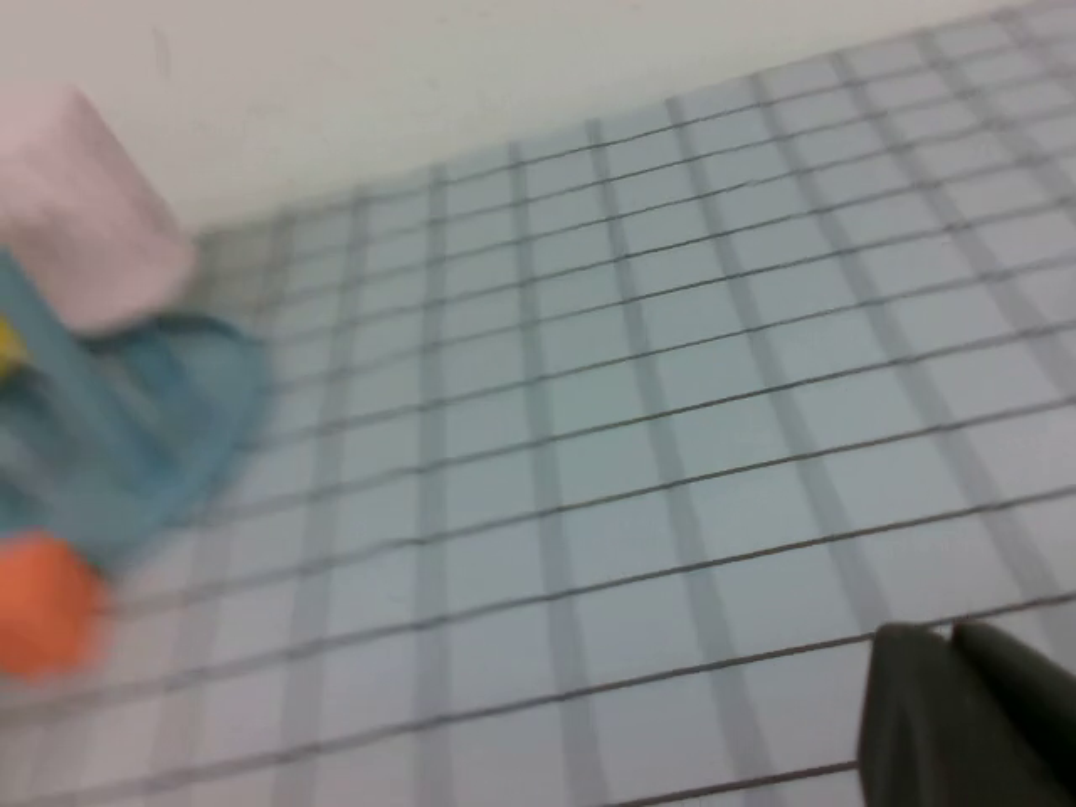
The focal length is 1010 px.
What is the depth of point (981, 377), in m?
0.363
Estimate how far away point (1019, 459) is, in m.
0.332
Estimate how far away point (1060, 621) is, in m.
0.289
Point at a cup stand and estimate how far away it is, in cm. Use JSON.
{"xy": [125, 419], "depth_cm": 42.0}
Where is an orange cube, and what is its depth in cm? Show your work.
Position in the image: (44, 602)
Edge pixels: (53, 538), (53, 675)
Size in the image = 675 - 538 = 137 px
Physical size: about 5.1 cm
Distance = focal length * physical size / size in the image = 1010 * 5.1 / 137 = 37.6 cm
